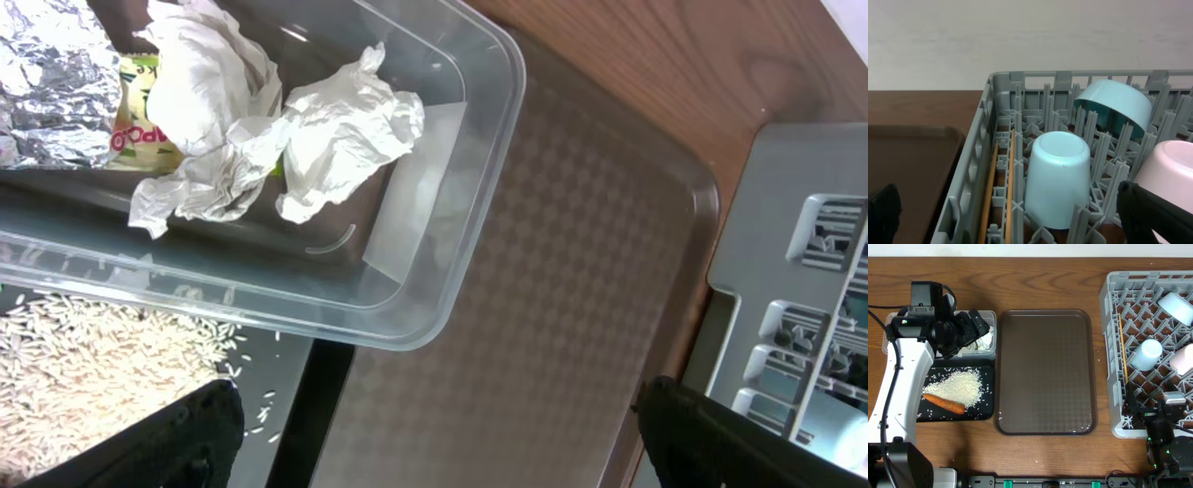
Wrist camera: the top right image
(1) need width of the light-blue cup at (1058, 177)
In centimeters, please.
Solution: About 6.2 cm across.
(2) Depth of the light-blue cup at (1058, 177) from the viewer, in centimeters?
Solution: 20.5 cm.
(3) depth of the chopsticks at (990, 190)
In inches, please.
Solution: Close to 11.3 in.
